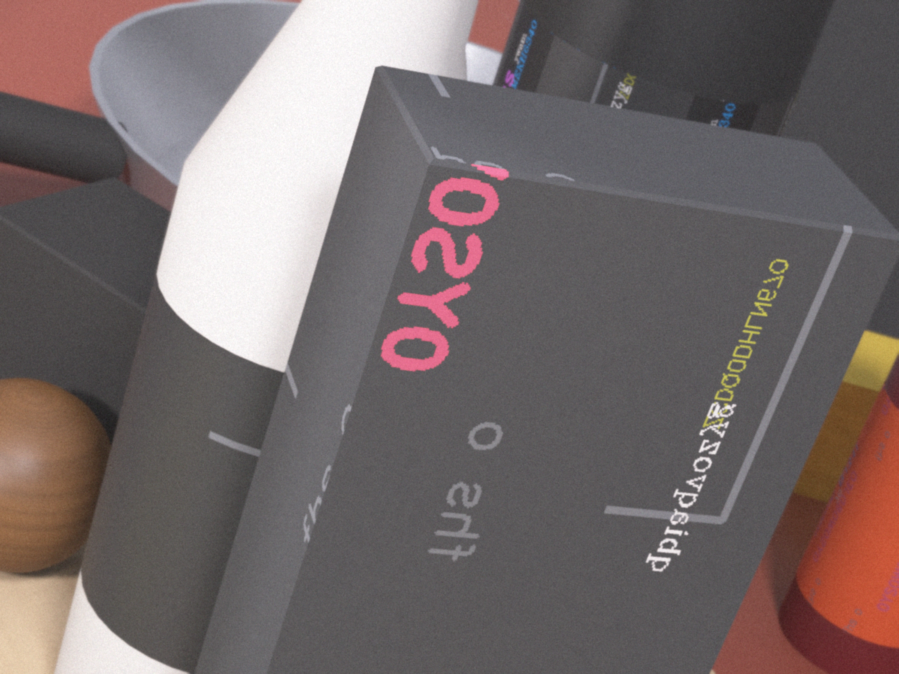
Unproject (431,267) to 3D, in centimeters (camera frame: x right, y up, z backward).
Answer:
(-0.3, 1.1, -29.9)

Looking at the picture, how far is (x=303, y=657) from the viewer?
0.33 m

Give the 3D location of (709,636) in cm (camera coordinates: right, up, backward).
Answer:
(4.7, -5.5, -35.7)

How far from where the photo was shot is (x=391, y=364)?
0.31 m

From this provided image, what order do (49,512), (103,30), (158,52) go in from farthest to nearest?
(103,30) → (158,52) → (49,512)

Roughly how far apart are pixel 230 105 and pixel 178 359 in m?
0.05

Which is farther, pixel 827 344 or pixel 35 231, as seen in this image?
pixel 35 231

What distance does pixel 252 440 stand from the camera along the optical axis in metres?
0.38

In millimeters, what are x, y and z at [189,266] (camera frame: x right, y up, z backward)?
(-50, 13, -374)

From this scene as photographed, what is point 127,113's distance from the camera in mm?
688

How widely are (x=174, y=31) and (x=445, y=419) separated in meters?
0.44

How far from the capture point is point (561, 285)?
0.31 m

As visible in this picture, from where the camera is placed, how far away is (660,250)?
30.9cm

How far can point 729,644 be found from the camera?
551mm

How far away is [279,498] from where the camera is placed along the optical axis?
0.34 meters

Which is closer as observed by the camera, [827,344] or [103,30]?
[827,344]

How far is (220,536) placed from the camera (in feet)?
1.28

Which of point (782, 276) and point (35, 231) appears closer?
point (782, 276)

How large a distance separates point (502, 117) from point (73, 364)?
214 mm

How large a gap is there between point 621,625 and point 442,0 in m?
0.12

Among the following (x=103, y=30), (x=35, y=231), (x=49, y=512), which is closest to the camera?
(x=49, y=512)

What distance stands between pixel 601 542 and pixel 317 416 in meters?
0.06

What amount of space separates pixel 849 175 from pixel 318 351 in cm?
86.4
